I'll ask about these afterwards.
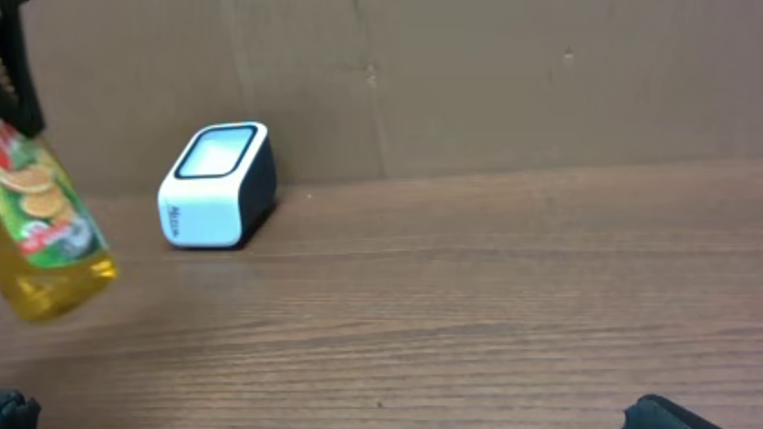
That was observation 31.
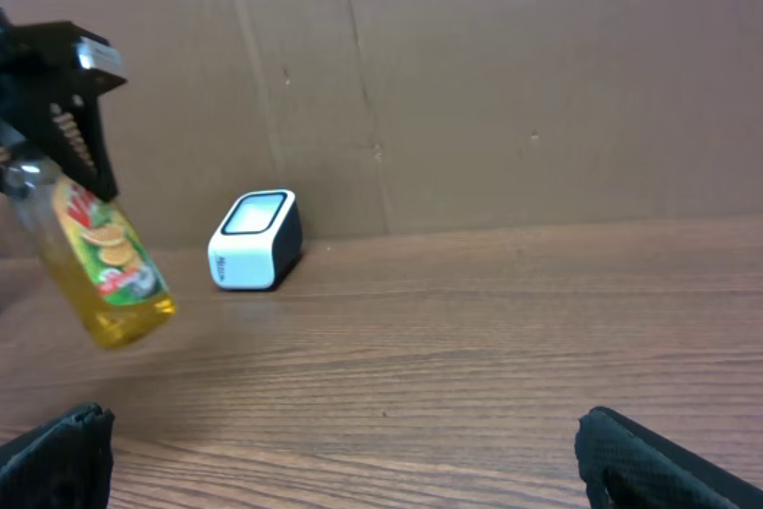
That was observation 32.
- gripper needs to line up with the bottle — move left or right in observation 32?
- Left.
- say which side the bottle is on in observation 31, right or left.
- Left.
